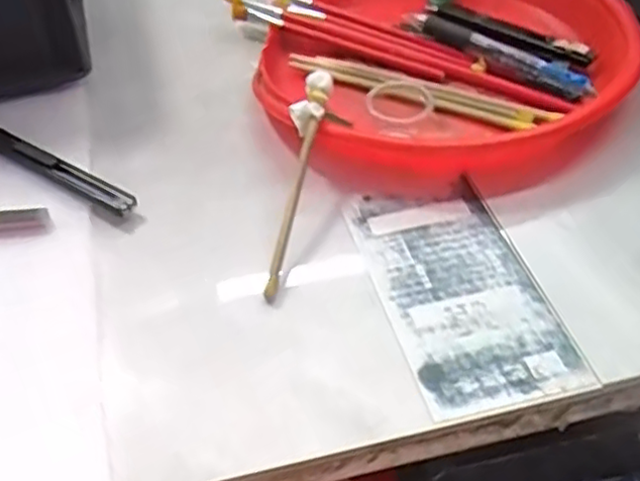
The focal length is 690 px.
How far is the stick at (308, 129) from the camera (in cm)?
37.4
